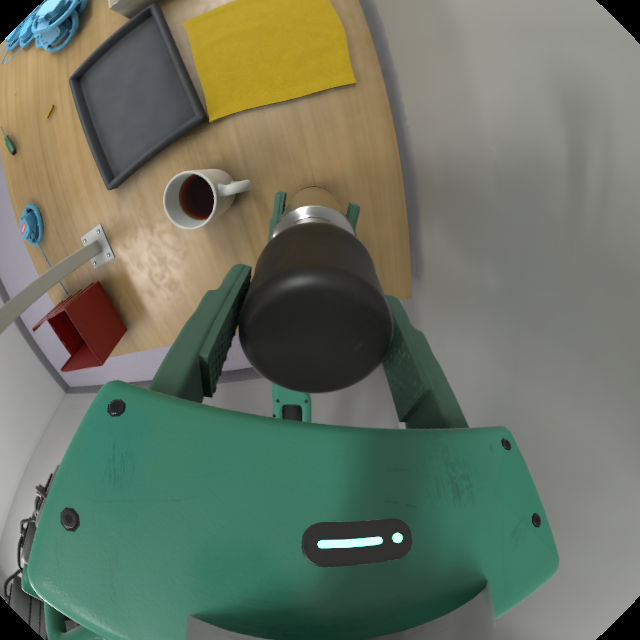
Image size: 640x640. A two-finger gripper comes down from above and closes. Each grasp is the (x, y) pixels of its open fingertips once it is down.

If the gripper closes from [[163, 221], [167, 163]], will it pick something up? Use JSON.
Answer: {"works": false, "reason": "slips"}

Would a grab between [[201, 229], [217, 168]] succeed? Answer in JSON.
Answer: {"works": true}

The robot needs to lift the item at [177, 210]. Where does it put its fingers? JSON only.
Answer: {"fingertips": [[198, 164], [214, 224]]}

